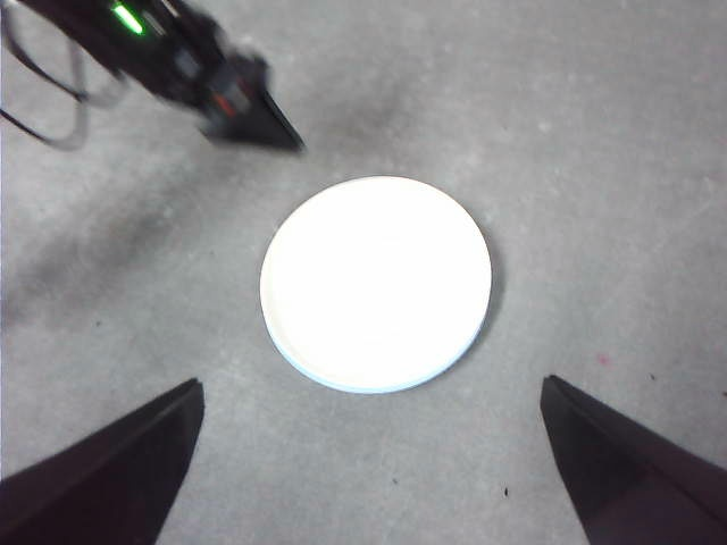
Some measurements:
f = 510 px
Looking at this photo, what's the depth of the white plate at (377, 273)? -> 18.9 inches
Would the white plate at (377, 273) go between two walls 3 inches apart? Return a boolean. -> false
